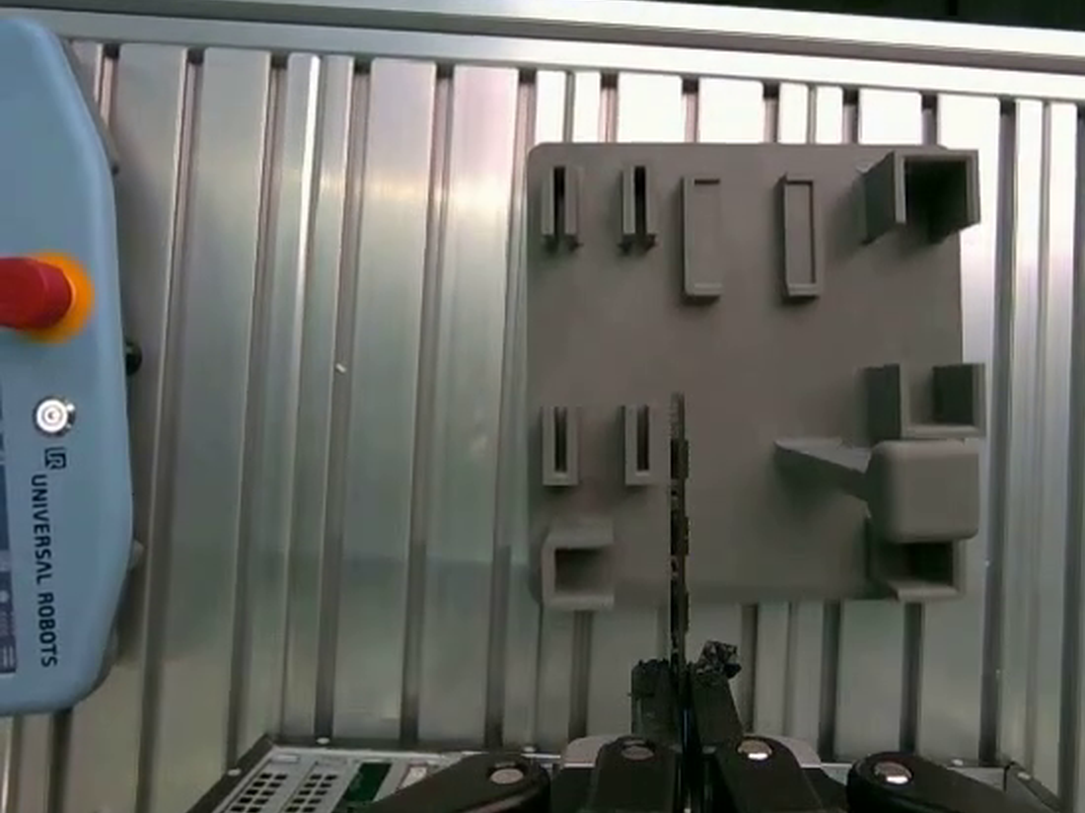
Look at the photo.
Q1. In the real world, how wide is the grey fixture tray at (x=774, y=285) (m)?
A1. 0.200

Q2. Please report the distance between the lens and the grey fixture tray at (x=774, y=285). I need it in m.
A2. 0.370

